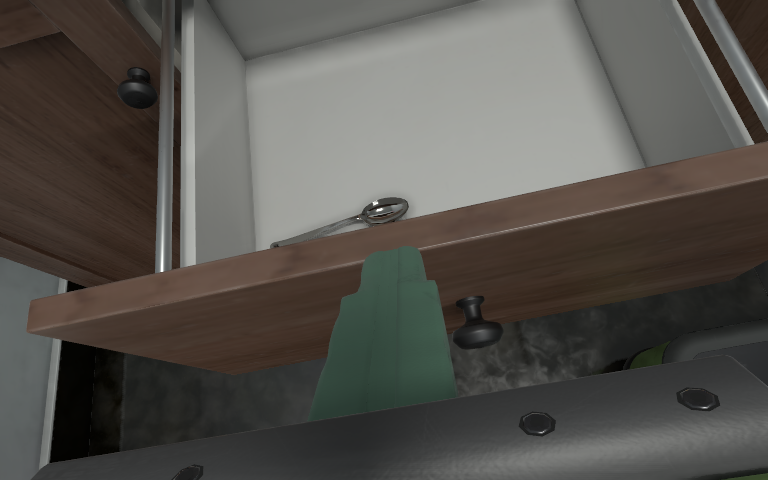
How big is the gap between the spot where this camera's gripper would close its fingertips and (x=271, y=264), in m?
0.08

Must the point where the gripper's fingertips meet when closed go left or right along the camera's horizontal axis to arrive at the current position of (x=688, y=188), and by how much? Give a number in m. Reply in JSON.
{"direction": "right", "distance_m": 0.130}

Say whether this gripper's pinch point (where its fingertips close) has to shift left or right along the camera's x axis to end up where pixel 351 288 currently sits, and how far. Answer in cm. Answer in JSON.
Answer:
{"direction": "left", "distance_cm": 2.3}

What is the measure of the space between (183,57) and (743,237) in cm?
44.3

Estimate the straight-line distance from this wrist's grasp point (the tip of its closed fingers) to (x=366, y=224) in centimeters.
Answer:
27.2

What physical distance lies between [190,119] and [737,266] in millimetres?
445

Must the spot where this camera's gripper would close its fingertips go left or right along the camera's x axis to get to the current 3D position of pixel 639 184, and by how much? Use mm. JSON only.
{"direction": "right", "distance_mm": 111}

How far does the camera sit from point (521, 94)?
477 millimetres

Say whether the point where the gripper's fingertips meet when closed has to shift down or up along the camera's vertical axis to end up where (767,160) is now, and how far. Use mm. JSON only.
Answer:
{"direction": "up", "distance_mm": 50}

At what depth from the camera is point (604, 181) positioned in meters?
0.22

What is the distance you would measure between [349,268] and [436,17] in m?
0.41

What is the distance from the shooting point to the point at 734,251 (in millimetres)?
319

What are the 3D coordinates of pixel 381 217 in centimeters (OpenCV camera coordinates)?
(-0.2, -2.1, 45.1)

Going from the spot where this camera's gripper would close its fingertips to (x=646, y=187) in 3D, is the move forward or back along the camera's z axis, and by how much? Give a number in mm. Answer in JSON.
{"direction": "forward", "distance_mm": 30}

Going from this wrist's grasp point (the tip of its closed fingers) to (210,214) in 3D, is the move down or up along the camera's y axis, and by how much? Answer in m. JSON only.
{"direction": "up", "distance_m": 0.035}

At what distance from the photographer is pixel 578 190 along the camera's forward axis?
0.722 feet

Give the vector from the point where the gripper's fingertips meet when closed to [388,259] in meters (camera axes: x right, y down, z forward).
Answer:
(-0.004, -0.008, -0.014)

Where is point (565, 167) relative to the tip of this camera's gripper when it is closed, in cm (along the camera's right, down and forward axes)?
(16.3, -8.2, 25.6)

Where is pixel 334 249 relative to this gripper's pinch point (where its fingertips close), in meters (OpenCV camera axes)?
(-0.029, -0.010, 0.045)

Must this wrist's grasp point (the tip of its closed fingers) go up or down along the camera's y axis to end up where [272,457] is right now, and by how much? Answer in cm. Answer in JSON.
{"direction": "down", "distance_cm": 1.7}
